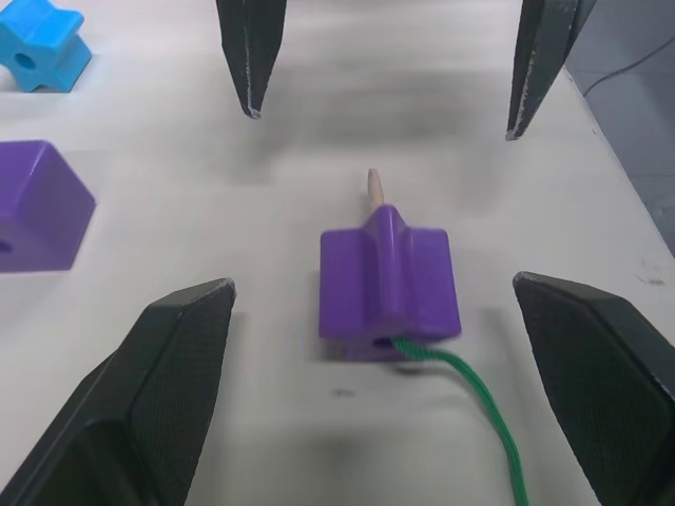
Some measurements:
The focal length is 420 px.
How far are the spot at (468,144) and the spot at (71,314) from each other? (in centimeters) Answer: I'd say 14.5 cm.
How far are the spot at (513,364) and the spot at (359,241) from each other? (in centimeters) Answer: I'd say 5.2 cm.
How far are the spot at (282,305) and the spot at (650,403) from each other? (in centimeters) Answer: I'd say 8.6 cm.
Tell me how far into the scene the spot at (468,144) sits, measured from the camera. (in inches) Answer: The depth is 6.1 in.
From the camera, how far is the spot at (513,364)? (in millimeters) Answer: It's 108 mm away.
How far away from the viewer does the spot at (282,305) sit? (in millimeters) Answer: I'd say 120 mm.
